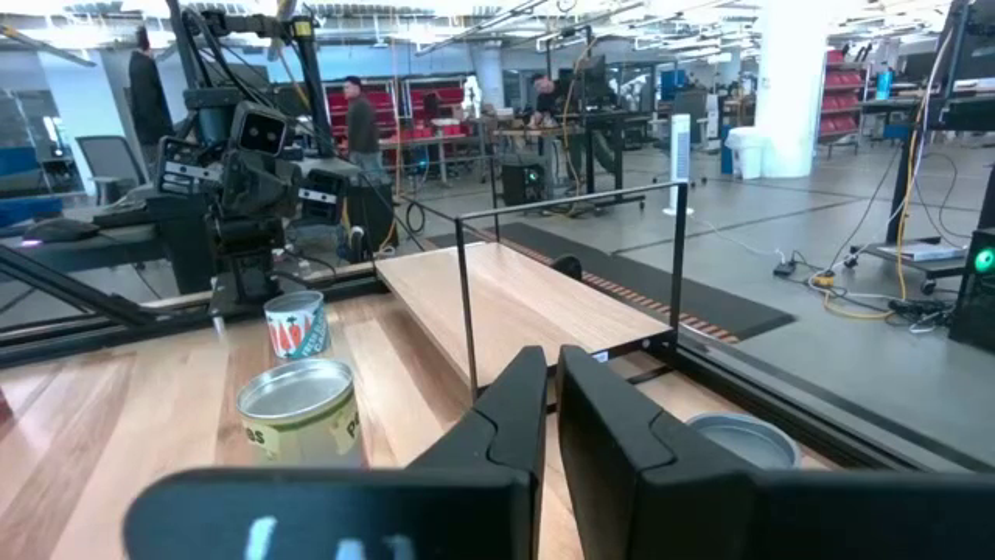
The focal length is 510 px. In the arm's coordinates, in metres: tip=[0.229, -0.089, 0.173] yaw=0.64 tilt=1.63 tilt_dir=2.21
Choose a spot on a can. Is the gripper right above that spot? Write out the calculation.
Can: at (296, 403)
Spot straight below the gripper: below the picture
Gap right in the picture: about -0.142 m
Gap up in the picture: about 0.162 m
Picture right, in the arm's axes = (cos(yaw), sin(yaw)) = (cos(0.64), sin(0.64)) = (0.802, 0.597)
Picture up, in the arm's axes = (-sin(yaw), cos(yaw)) = (-0.597, 0.802)
Move = gap right * picture right + gap up * picture up = -0.142 * (0.802, 0.597) + 0.162 * (-0.597, 0.802) = (-0.211, 0.045) m
Goal = tip + move = (0.229, -0.089) + (-0.211, 0.045) = (0.018, -0.044) m
Distance to move = sqrt((-0.211)^2 + 0.045^2) = 0.216 m
Lined up (within 0.02 m)? 0.216 >= 0.02, so no
